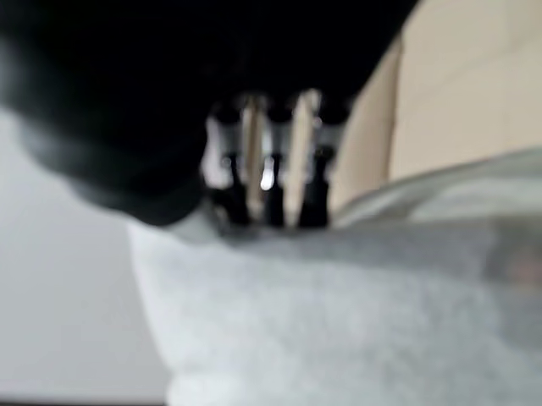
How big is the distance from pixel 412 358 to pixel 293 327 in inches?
1.62

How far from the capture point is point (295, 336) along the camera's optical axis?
102mm

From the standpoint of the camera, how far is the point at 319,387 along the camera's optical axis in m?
0.097

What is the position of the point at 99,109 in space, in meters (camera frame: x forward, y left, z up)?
(0.046, 0.027, 0.018)

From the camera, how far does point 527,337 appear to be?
0.084 metres

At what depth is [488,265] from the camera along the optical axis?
0.091 metres

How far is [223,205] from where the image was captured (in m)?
0.121

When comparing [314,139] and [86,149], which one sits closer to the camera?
[86,149]

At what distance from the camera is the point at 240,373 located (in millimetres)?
105

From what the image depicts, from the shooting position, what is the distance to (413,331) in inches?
3.66

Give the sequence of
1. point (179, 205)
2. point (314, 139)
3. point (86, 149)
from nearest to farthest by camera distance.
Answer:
point (86, 149)
point (179, 205)
point (314, 139)

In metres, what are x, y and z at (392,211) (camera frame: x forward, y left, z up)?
(0.117, -0.059, 0.002)

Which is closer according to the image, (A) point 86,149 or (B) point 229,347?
(A) point 86,149

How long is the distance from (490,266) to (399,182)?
55 millimetres

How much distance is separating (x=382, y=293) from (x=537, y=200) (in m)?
0.064

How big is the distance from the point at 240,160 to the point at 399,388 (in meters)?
0.105

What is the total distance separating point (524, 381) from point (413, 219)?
2.37 inches

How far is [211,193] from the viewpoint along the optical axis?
115mm

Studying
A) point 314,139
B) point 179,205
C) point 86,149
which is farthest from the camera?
point 314,139

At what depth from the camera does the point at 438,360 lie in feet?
0.295

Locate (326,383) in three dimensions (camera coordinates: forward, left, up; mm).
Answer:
(96, -25, -60)

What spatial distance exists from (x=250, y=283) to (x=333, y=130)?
0.067 m
